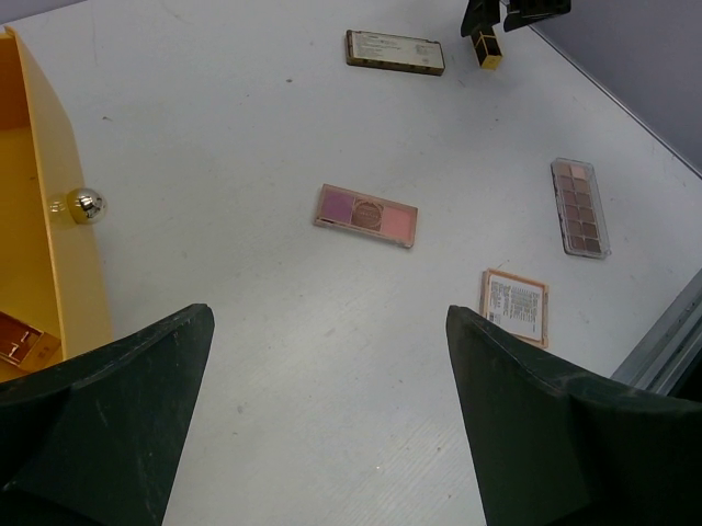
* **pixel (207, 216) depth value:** 42.4 cm.
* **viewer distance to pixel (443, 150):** 51.4 cm.
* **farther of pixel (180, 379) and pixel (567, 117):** Pixel (567, 117).
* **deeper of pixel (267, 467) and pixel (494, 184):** Pixel (494, 184).
